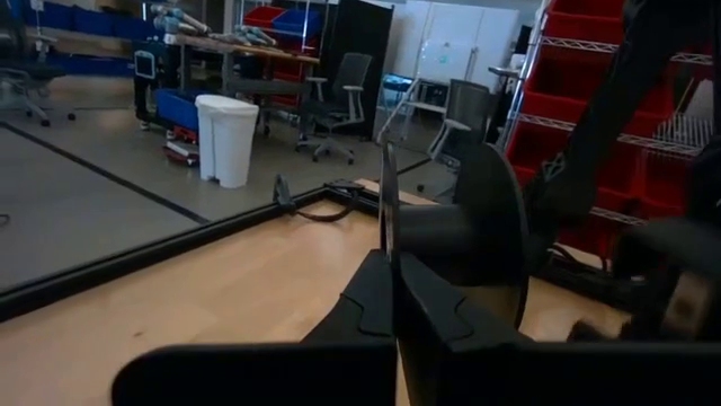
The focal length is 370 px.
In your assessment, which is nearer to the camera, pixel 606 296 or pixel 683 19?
pixel 683 19

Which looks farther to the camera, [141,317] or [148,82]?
[148,82]

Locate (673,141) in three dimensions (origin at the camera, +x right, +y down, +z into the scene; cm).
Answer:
(131.2, -27.2, 152.5)

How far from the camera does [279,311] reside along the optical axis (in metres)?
0.379

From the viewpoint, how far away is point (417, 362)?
0.081 meters

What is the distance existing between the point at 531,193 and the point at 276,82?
3410mm

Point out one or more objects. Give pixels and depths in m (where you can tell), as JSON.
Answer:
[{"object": "thin upright plate", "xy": [389, 230]}, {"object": "puck", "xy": [487, 227], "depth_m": 0.132}]

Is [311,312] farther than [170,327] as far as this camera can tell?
Yes

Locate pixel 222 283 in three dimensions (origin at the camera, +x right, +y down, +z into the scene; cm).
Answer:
(-15.6, 8.6, 40.5)

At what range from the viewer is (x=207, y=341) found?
0.325 metres

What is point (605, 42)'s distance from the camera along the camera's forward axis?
56.52 inches

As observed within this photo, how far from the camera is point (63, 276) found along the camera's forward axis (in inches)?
13.54

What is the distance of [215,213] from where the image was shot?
2297 millimetres

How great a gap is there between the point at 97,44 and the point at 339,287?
17.568ft

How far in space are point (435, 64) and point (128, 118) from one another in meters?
3.717

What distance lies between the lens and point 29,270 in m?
1.511

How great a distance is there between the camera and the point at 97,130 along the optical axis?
11.445ft

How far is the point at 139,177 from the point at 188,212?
698mm
